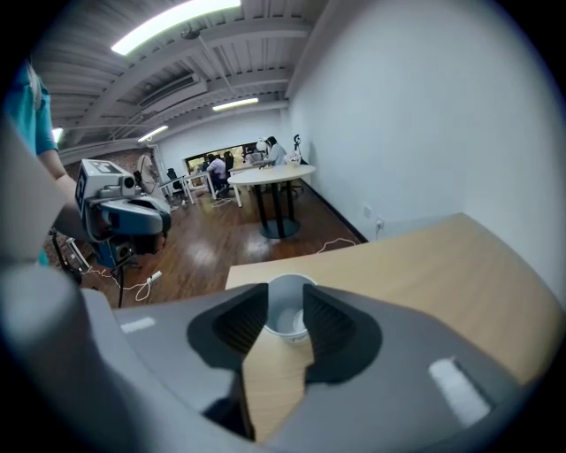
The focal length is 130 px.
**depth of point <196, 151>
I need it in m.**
4.29

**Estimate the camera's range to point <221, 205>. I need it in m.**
2.94

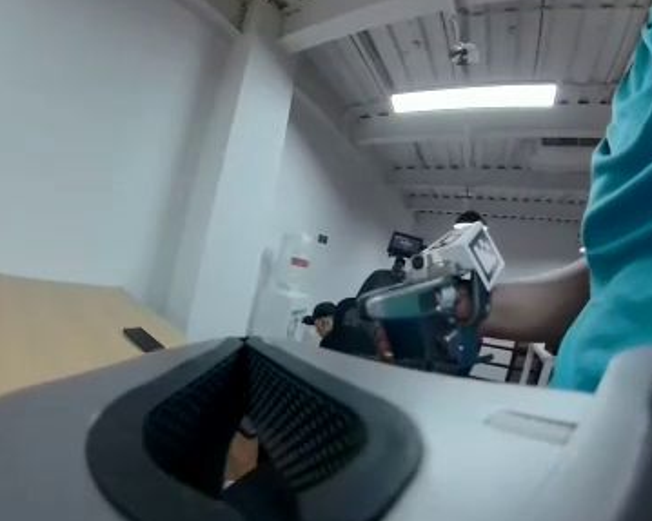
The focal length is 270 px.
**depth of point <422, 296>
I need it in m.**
0.29

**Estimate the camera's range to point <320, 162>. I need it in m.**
2.86

